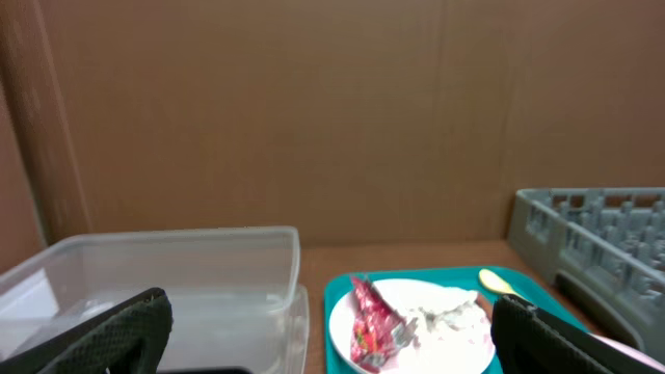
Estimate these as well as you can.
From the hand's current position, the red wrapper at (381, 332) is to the right.
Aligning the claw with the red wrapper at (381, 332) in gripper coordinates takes 0.06 m to the right and 0.24 m down.
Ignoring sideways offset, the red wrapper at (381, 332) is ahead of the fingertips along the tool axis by 0.20 m.
